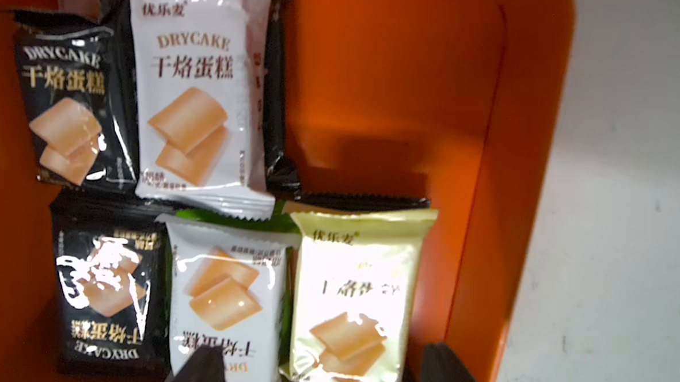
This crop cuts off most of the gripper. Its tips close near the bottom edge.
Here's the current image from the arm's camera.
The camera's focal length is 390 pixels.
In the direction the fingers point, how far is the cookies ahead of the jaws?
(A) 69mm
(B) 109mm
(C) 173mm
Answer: A
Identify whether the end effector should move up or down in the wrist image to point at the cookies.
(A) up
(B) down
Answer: A
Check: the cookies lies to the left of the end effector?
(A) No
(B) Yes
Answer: B
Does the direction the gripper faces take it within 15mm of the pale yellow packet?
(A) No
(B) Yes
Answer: A
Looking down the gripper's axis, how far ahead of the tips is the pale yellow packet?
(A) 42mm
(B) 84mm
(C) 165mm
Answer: A
